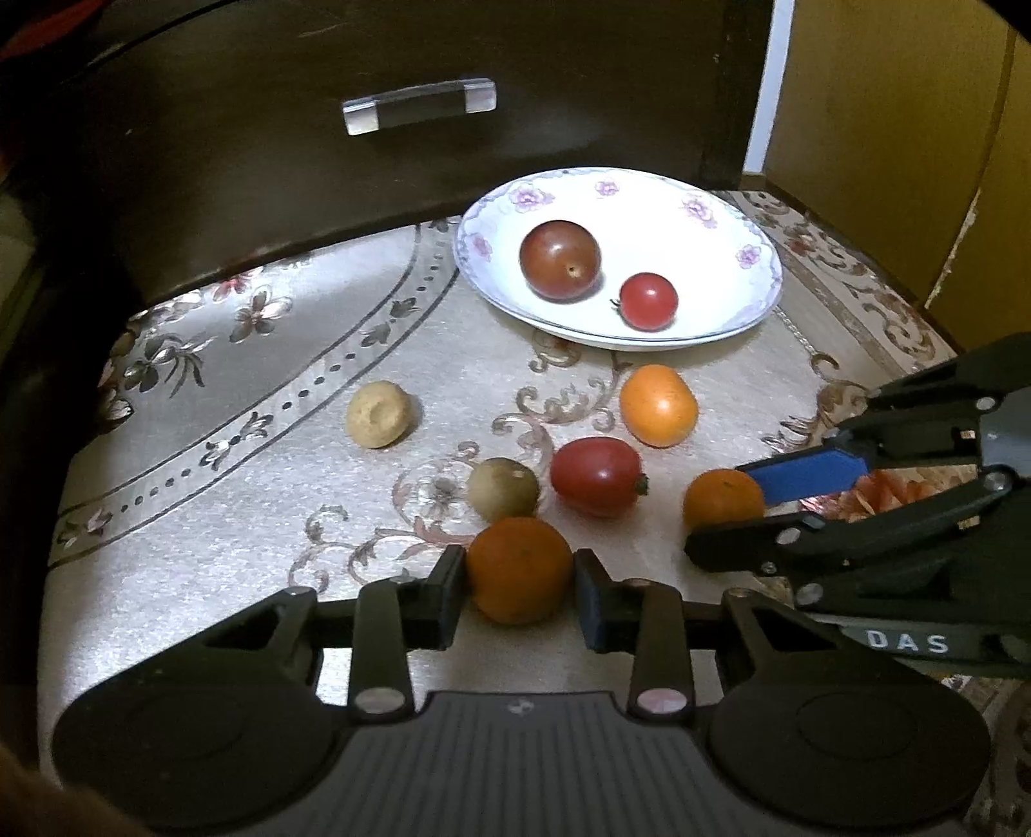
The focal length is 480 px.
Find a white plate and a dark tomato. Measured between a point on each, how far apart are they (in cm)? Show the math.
White plate: pixel (649, 222), depth ≈ 28.1 cm
Dark tomato: pixel (596, 472), depth ≈ 16.5 cm
Gap in the image plane ≈ 16.6 cm
Depth gap = 28.1 - 16.5 = 11.6 cm
Straight-line distance = √(gap in the image plane² + depth gap²) = √(16.6² + 11.6²) = 20.3 cm
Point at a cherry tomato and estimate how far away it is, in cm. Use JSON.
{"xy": [649, 300], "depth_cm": 21.2}
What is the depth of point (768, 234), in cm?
30.0
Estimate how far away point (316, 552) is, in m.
0.169
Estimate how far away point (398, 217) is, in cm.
29.1
